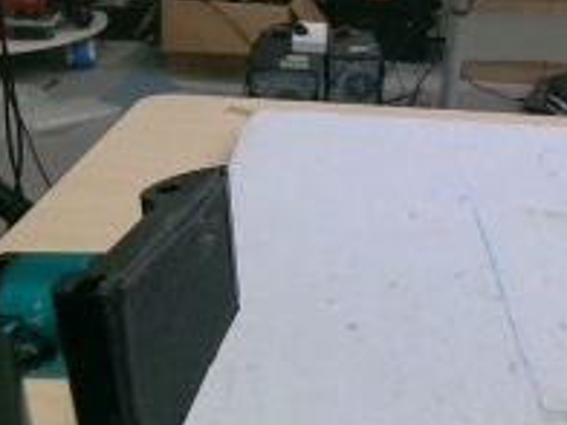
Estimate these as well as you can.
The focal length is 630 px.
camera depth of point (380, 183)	34.7cm
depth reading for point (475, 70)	230.6cm
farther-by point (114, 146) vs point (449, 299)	17.4cm
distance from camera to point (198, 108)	48.4cm
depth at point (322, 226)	30.8cm
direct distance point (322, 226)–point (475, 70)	219.3cm
